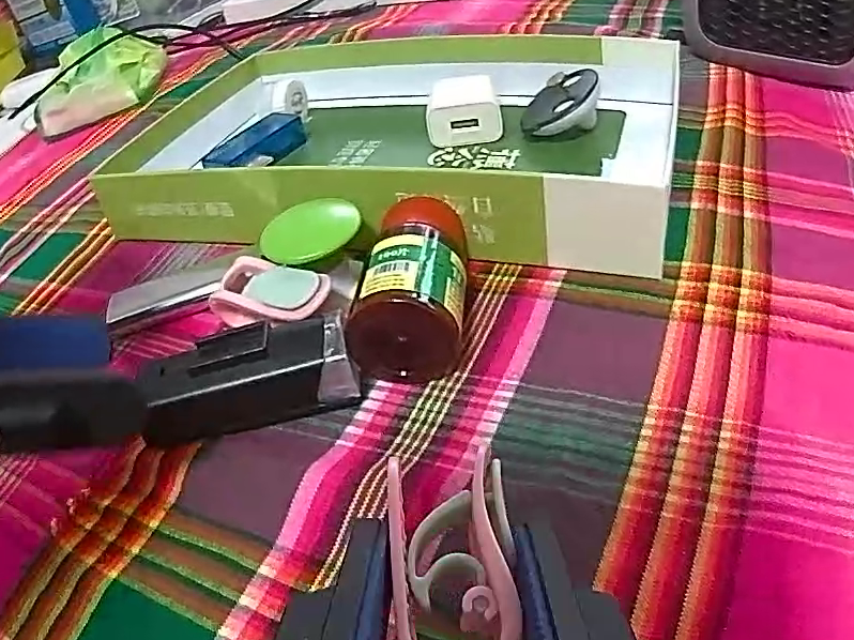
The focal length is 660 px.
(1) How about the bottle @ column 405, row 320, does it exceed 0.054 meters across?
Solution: no
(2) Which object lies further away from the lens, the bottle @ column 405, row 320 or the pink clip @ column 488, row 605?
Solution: the bottle
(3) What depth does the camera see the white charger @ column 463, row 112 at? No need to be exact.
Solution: 0.27 meters
